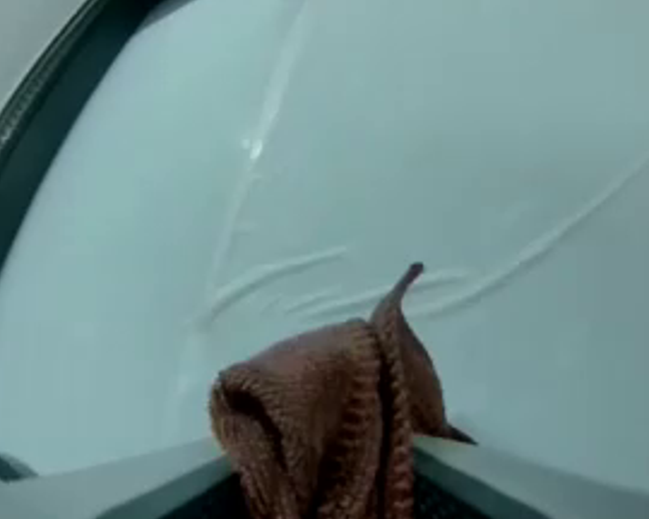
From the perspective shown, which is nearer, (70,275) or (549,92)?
(549,92)

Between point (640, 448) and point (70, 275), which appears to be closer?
point (640, 448)

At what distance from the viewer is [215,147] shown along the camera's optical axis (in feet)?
0.853

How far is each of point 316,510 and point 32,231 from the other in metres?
0.476

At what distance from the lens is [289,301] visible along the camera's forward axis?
0.583 feet

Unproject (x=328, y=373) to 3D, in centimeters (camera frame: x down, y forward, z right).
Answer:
(2.6, 8.1, 0.1)

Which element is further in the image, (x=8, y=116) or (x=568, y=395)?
(x=8, y=116)

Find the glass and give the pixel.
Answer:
(520, 133)

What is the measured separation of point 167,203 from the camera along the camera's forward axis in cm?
25.8

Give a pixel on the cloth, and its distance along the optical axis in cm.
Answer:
(328, 450), 7.8 cm

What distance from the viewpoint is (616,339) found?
0.111 m

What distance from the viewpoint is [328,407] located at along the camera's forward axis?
3.09 inches

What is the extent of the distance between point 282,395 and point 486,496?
47mm

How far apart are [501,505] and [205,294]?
0.180 metres

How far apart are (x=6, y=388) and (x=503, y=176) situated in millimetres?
435

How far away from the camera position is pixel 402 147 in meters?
0.185

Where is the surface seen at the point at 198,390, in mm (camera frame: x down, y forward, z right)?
(69, 180, -66)

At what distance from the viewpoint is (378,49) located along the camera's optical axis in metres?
0.226

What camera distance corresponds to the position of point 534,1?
185 mm
